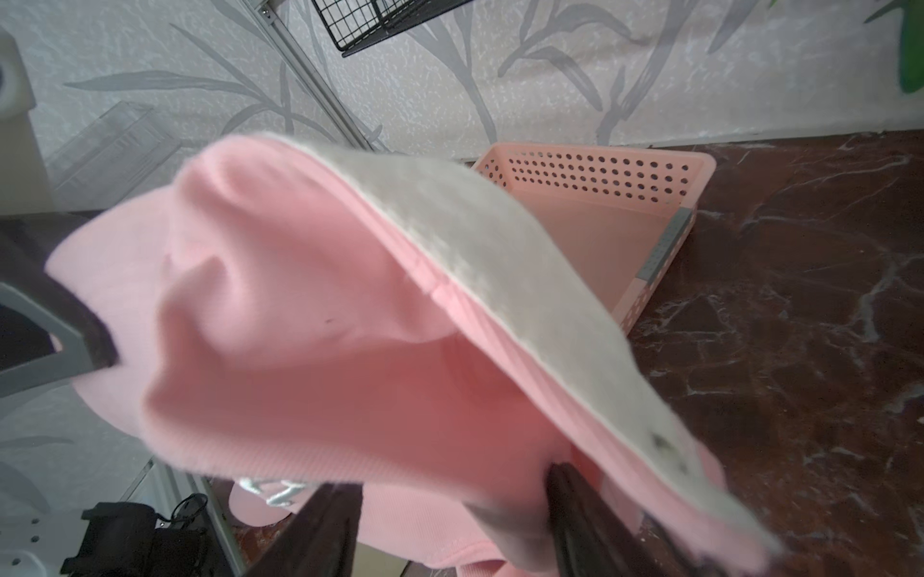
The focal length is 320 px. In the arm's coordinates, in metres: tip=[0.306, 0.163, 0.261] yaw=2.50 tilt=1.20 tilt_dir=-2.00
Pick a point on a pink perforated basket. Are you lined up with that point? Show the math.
Pink perforated basket: at (611, 199)
Where the gripper would land if lowered vertically: (453, 475)
Gap right in the picture: about 0.108 m
Gap up in the picture: about 0.337 m
Picture right, in the arm's axes = (cos(yaw), sin(yaw)) = (cos(2.50), sin(2.50)) = (-0.801, 0.598)
Picture up, in the arm's axes = (-sin(yaw), cos(yaw)) = (-0.598, -0.801)
Move = gap right * picture right + gap up * picture up = 0.108 * (-0.801, 0.598) + 0.337 * (-0.598, -0.801) = (-0.288, -0.205) m
Goal = tip + move = (0.306, 0.163) + (-0.288, -0.205) = (0.018, -0.042) m
Distance to move = sqrt((-0.288)^2 + (-0.205)^2) = 0.354 m
Lined up (within 0.02 m)? 0.354 >= 0.02, so no
